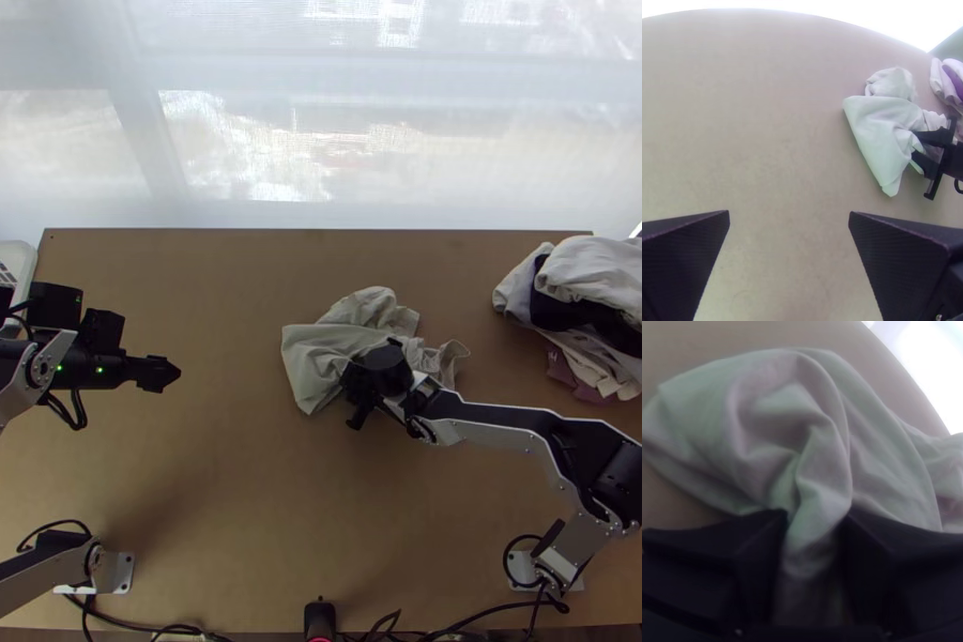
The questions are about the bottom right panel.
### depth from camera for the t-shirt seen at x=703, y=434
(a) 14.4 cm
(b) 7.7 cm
(b) 7.7 cm

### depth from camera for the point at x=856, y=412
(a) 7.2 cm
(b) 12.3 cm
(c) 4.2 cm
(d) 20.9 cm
(b) 12.3 cm

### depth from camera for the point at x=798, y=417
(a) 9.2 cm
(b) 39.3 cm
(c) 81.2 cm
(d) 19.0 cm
(a) 9.2 cm

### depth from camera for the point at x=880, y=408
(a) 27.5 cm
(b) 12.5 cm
(b) 12.5 cm

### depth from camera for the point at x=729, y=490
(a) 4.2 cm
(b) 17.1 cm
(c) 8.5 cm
(c) 8.5 cm

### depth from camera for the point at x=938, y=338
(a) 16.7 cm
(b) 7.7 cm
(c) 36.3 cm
(c) 36.3 cm

